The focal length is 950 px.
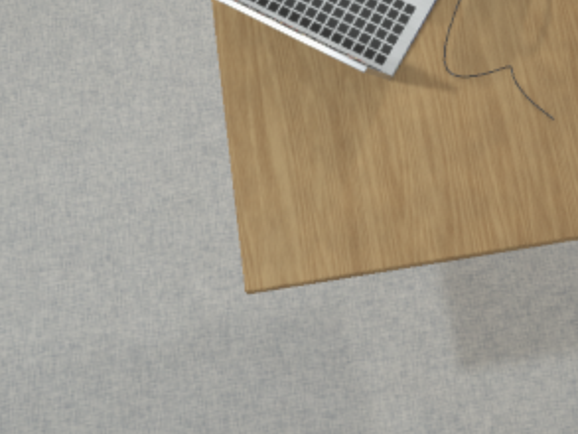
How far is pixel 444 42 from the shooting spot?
4.701 feet

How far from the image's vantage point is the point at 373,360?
7.161ft

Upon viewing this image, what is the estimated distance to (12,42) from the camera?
248.1 centimetres

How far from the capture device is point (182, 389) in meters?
2.22

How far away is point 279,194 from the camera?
1.41 meters

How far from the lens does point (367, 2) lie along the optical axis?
1.45 m
